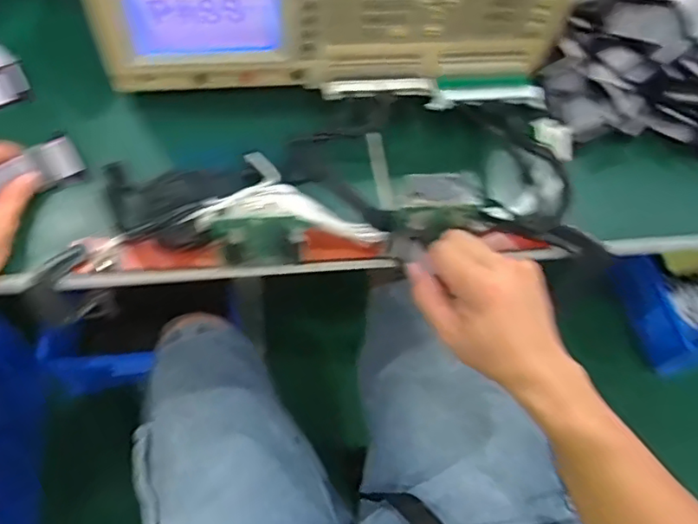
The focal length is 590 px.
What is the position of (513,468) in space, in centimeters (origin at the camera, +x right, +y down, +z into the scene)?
(14.9, 18.7, 55.4)

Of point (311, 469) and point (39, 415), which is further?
point (39, 415)

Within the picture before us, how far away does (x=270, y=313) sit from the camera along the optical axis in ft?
4.382

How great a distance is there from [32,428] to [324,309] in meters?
0.611

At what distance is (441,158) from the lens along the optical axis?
2.043ft

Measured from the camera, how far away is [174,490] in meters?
0.559

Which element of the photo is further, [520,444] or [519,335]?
[520,444]

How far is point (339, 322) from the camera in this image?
1.326m

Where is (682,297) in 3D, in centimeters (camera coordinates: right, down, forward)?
(69.2, 7.2, 125.6)

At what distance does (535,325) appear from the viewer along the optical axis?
417mm

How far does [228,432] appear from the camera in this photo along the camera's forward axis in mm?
596

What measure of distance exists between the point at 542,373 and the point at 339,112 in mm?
305

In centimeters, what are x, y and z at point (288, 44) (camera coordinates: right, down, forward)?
(-5.6, -20.2, 53.3)

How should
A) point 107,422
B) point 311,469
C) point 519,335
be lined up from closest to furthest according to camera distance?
point 519,335
point 311,469
point 107,422

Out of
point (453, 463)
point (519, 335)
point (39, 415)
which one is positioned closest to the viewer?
point (519, 335)

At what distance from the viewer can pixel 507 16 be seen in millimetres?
549

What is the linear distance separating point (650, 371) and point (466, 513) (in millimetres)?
1018

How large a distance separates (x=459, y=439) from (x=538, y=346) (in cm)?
18.9

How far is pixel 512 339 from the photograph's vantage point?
42.0 centimetres

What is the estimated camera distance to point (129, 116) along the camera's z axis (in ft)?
1.863

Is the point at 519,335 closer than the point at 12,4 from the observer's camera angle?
Yes

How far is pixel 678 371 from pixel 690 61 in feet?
3.162

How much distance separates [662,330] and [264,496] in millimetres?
1038
